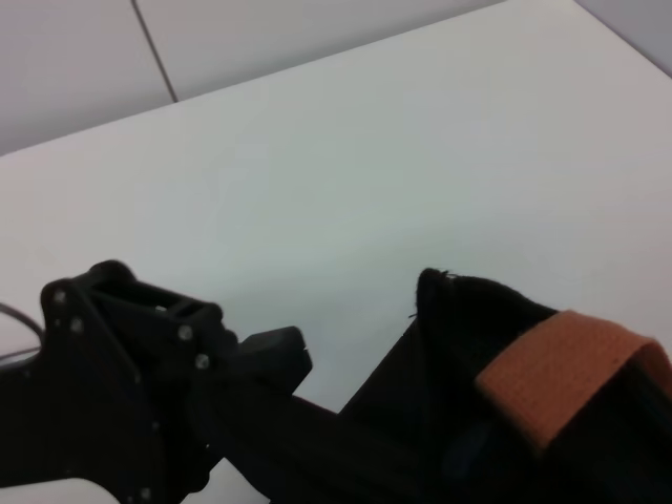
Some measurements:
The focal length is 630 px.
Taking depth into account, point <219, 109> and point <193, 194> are 12 cm apart.
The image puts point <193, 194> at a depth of 53 cm.
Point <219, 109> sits 60 cm from the camera.
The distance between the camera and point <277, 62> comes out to 64 cm.
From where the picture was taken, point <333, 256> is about 46 cm away.
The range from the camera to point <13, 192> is 56 cm.
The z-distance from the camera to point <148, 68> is 61 cm.
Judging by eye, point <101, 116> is 63 cm from the camera.
